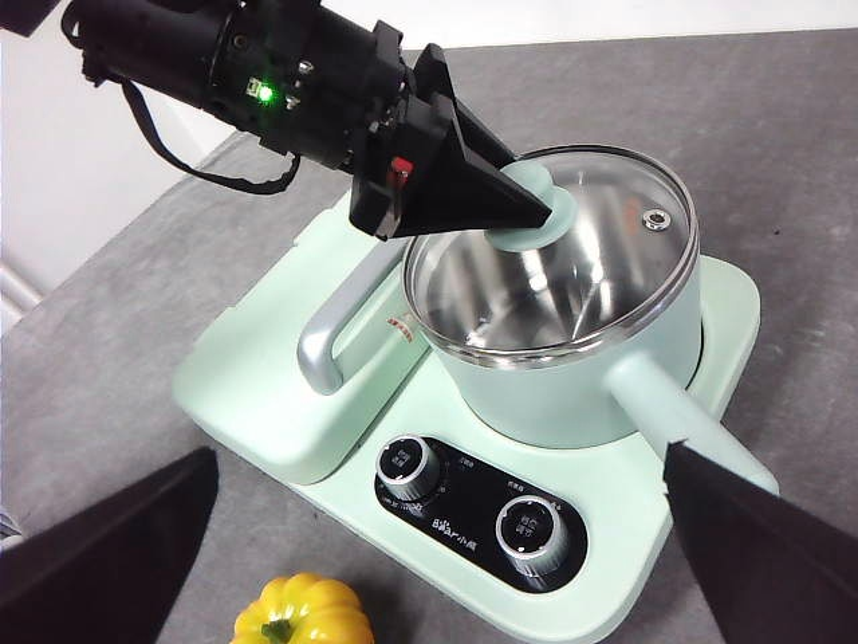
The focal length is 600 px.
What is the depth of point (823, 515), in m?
0.322
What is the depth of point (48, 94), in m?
1.286
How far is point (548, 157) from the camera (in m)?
0.328
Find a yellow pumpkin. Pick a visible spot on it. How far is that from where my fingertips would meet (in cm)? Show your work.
Where the fingertips would meet: at (444, 465), depth: about 12.3 cm
Yellow pumpkin: at (302, 609), depth: about 33.6 cm
Ahead = object depth - fingertip depth = 33.6 - 12.3 = 21.3 cm
Right of the fingertips: about -7.7 cm
Down from the fingertips: about 13.0 cm
Distance = sqrt(ahead^2 + right^2 + down^2) = sqrt(21.3^2 + (-7.7)^2 + 13.0^2) = 26.1 cm
